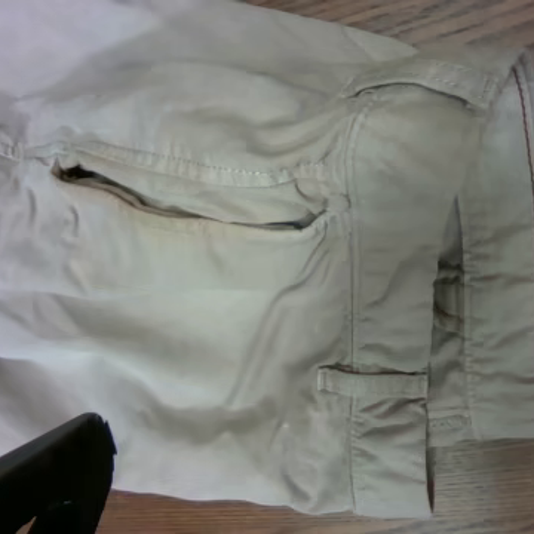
The cloth at <220, 244> left of the gripper? (Y/N)
Answer:
Y
Forward gap along the approach axis between gripper tips and the cloth at <220, 244>? Answer in millimeters. Number only.
Answer:
155
